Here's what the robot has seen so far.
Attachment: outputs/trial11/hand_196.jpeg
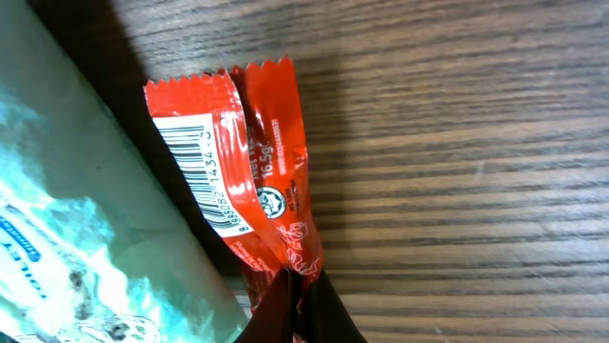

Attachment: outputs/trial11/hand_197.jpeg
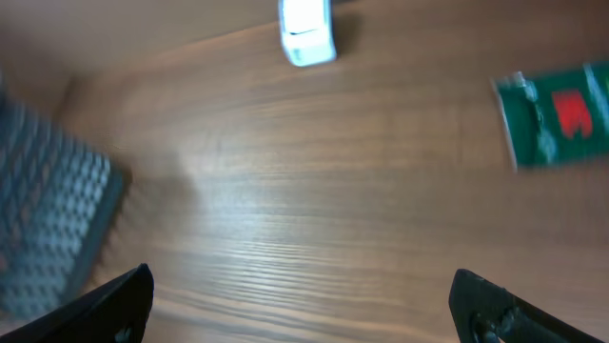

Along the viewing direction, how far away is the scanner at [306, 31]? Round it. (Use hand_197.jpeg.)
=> Approximately 23 inches.
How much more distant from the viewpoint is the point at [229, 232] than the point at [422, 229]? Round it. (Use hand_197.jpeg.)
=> The point at [229, 232] is farther by 5 inches.
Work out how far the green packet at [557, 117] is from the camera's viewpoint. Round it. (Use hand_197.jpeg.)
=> Close to 16 inches.
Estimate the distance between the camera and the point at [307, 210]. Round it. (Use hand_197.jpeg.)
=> Depth: 20 inches.
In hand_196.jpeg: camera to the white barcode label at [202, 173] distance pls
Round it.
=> The white barcode label at [202, 173] sits about 3 inches away.
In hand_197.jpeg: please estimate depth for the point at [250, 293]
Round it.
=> Roughly 19 inches.
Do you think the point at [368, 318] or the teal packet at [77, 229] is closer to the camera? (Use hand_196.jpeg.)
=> The teal packet at [77, 229], I think.
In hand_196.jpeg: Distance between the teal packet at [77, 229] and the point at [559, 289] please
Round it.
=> About 5 inches.
